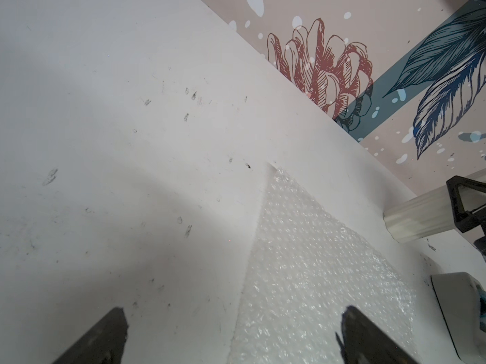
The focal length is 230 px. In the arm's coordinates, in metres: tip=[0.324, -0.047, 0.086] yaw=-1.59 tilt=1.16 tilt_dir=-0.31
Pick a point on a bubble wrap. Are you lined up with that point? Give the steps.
Bubble wrap: at (316, 270)
Spot straight below the gripper: (166, 330)
Gap right in the image ≈ 0.156 m
Gap up in the image ≈ 0.058 m
Image right, in the arm's axes = (cos(yaw), sin(yaw)) = (cos(-1.59), sin(-1.59)) = (-0.019, -1.000)
Image up, in the arm's axes = (-sin(yaw), cos(yaw)) = (1.000, -0.019)
Move = gap right * image right + gap up * image up = 0.156 * (-0.019, -1.000) + 0.058 * (1.000, -0.019) = (0.055, -0.157) m
Goal = tip + move = (0.324, -0.047) + (0.055, -0.157) = (0.379, -0.204) m
Distance to move = sqrt(0.055^2 + (-0.157)^2) = 0.166 m
Lined up (within 0.02 m)? 0.166 >= 0.02, so no
